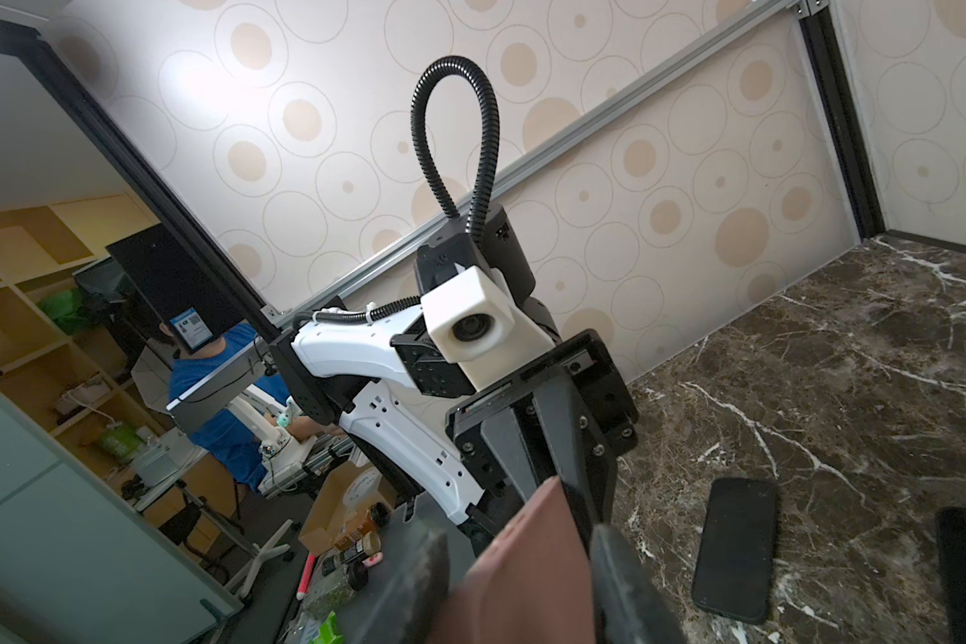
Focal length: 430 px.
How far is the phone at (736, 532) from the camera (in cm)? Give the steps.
Real span: about 14.4 cm
Edges: (728, 616), (742, 478)
Apparent span = sqrt((742 - 728)^2 + (616 - 478)^2) = 139 px
Distance from the camera = focal length * real span / apparent span = 430 * 14.4 / 139 = 44.5 cm
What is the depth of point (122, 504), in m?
2.028
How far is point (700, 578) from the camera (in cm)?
46.7
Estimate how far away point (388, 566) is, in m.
0.761
